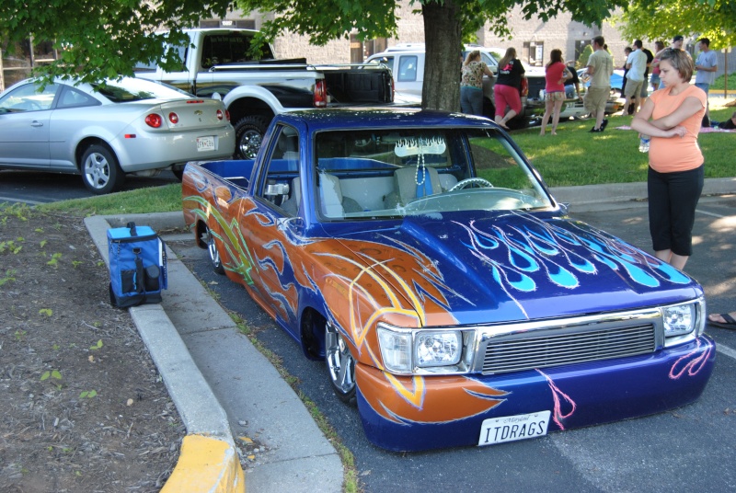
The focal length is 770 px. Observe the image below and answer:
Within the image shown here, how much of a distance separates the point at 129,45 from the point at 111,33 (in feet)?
0.78

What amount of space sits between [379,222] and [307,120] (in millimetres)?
904

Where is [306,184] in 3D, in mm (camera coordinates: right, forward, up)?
(-374, 4719, 379)

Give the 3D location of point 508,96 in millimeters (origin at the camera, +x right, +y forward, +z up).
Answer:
(2752, 15156, 2951)

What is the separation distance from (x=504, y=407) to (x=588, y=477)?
535mm

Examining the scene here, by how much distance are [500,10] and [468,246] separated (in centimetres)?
546

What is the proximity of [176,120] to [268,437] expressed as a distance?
679 centimetres

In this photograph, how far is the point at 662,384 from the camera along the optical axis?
3.69 m

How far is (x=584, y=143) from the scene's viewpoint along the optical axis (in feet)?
42.3

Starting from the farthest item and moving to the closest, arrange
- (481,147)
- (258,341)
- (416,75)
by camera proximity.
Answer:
(416,75) > (481,147) > (258,341)

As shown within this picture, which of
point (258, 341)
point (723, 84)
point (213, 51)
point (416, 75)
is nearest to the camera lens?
point (258, 341)

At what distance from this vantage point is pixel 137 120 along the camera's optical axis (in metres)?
9.64

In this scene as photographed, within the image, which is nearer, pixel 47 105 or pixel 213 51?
pixel 47 105

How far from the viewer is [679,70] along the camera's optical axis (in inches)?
216

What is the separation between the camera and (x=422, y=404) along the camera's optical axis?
3367 millimetres

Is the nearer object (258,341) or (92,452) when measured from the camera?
(92,452)

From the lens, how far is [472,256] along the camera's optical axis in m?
3.93

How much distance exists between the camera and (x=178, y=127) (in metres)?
9.88

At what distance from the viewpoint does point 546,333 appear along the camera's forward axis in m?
3.47

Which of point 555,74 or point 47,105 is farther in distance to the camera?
point 555,74

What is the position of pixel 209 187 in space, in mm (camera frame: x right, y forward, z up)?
(-1313, 6395, 491)

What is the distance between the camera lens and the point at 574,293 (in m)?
3.58

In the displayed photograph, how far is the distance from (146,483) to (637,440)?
92.9 inches
